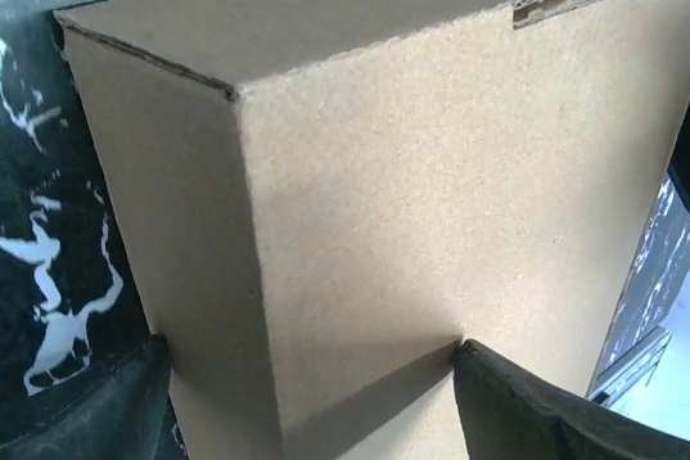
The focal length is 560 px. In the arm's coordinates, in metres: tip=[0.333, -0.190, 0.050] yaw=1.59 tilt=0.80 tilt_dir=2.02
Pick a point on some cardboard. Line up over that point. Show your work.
Cardboard: pixel (383, 135)
Going straight down, the gripper lands at: (310, 348)
Offset right in the picture ≈ -0.008 m, after correcting for the viewing angle (in raw pixels, the point is right of the landing spot)
Offset up in the picture ≈ 0.065 m
Picture right, in the arm's axes = (cos(yaw), sin(yaw)) = (cos(1.59), sin(1.59)) = (-0.019, 1.000)
Picture up, in the arm's axes = (-sin(yaw), cos(yaw)) = (-1.000, -0.019)
Move = offset right × picture right + offset up × picture up = -0.008 × (-0.019, 1.000) + 0.065 × (-1.000, -0.019) = (-0.065, -0.009) m
Goal = tip + move = (0.333, -0.190) + (-0.065, -0.009) = (0.268, -0.199) m
Distance to move = √((-0.065)² + (-0.009)²) = 0.066 m
Lined up to begin with (within 0.02 m)? 0.066 ≥ 0.02, so no
